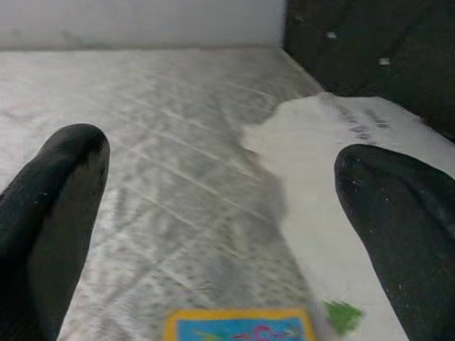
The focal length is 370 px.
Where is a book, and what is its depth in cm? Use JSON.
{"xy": [241, 331], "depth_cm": 47.0}
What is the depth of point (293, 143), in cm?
65.0
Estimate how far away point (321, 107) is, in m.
0.70
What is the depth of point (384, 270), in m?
0.08
